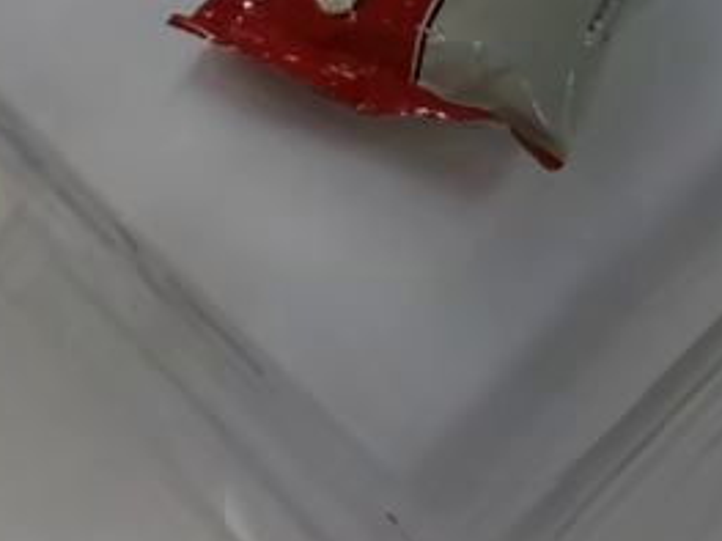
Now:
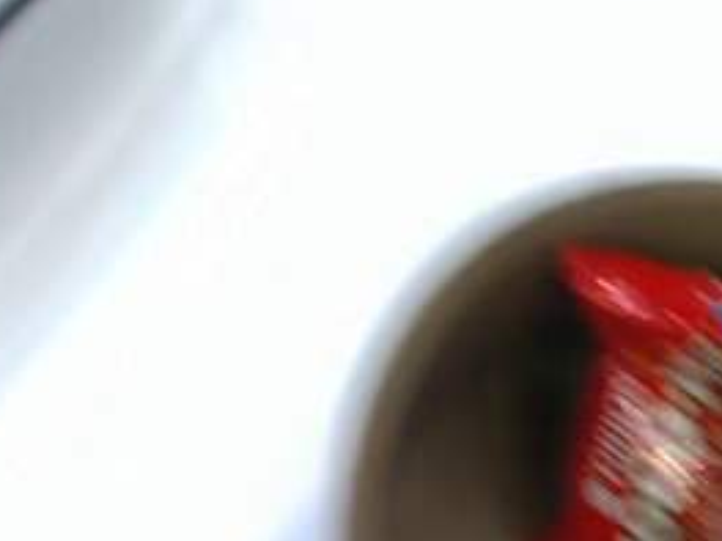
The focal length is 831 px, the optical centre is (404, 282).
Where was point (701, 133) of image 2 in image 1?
out of view
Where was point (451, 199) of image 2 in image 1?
out of view
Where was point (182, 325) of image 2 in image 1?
out of view
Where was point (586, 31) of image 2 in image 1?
out of view
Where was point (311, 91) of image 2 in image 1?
out of view
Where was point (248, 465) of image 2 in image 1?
out of view
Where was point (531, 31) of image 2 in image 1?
out of view
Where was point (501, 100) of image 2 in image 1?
out of view
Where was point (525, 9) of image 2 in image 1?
out of view
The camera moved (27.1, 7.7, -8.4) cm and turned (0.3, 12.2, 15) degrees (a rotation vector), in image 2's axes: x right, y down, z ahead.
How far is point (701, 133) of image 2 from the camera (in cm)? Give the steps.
Same point in image 1: out of view, so can't triangulate
Estimated depth ≈ 45.6 cm
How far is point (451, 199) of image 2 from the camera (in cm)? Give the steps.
Same point in image 1: out of view, so can't triangulate
Estimated depth ≈ 42.7 cm
